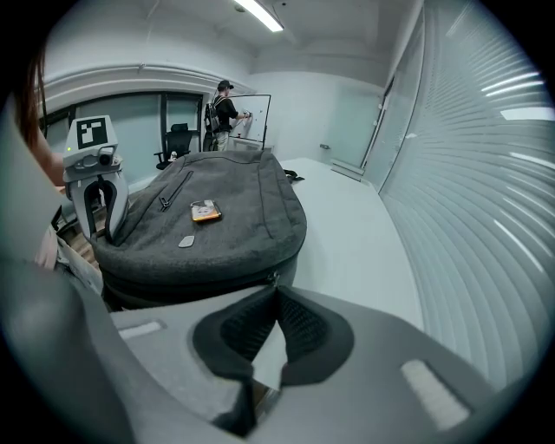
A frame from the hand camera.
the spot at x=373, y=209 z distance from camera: 45.5 cm
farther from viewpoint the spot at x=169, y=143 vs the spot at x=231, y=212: the spot at x=169, y=143
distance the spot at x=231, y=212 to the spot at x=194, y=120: 381.2 cm
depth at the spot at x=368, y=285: 18.2 cm
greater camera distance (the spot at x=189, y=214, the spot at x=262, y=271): the spot at x=189, y=214
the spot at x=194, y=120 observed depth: 241.3 cm
